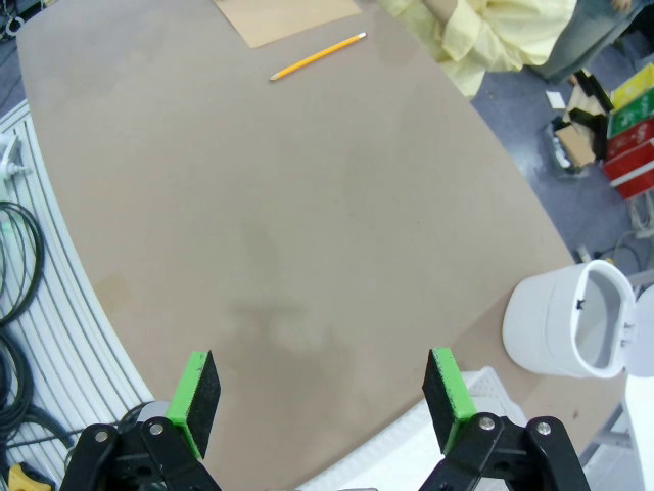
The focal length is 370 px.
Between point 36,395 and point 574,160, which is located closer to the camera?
point 36,395

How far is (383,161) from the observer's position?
0.48m

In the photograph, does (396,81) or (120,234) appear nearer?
(120,234)

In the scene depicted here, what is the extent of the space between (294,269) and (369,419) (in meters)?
0.20

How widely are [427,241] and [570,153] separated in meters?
1.59

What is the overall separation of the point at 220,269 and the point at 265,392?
149 mm

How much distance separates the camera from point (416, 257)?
458mm

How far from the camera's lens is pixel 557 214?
158.7 cm

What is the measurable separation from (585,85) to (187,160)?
2.53 metres

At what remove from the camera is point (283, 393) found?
40.0 cm

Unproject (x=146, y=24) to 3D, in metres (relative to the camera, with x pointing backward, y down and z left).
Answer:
(-0.465, -0.370, 0.290)

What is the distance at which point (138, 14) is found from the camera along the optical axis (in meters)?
0.47

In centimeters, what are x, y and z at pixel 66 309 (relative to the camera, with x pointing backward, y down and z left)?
(-49.6, 8.9, 42.3)

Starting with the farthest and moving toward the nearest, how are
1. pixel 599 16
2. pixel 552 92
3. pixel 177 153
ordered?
pixel 552 92
pixel 599 16
pixel 177 153

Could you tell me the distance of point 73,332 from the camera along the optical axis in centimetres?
49.1

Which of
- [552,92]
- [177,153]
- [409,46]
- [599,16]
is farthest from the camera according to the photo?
[552,92]

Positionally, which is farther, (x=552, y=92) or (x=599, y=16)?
(x=552, y=92)

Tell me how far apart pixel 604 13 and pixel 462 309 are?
1.88 meters

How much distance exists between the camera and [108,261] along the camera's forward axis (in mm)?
395

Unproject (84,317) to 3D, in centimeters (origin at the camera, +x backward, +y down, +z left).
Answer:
(-49.8, 10.0, 38.6)

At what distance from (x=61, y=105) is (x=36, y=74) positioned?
0.374 feet

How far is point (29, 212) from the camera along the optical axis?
19.95 inches

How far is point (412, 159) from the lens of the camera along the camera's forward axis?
48.5 centimetres
